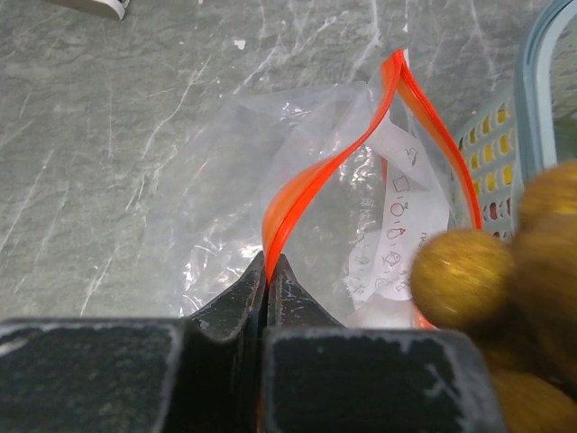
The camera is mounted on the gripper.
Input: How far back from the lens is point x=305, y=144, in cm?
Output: approximately 36.5 centimeters
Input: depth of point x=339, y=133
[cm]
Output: approximately 36.0 centimeters
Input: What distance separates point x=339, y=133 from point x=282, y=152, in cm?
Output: approximately 6.1 centimeters
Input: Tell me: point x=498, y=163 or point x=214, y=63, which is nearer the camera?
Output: point x=498, y=163
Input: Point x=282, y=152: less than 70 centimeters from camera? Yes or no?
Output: yes
